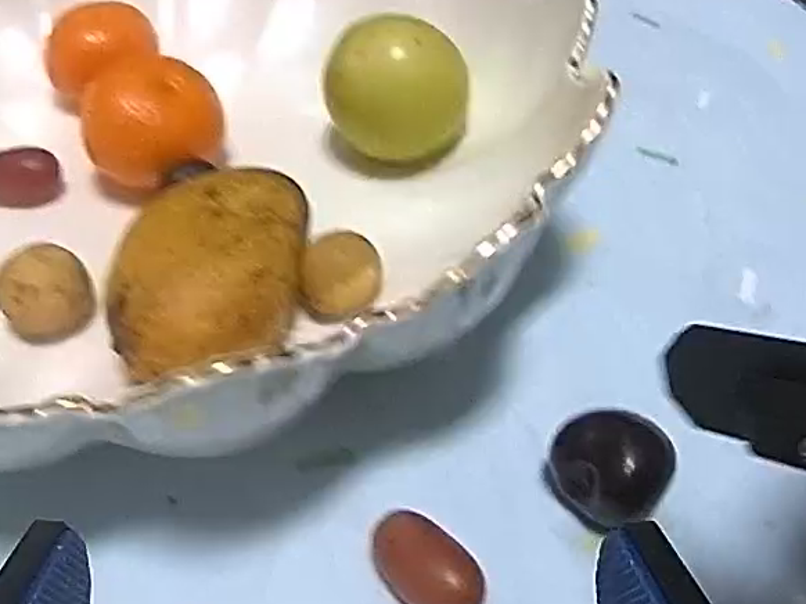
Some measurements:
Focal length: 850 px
Before the grasp: does the green fruit @ x=393, y=83 fit within a 0.097 m grip aperture?
Yes
Measure how far the dark cherry @ x=610, y=466 and the green fruit @ x=393, y=83 are from each other.
Approx. 0.135 m
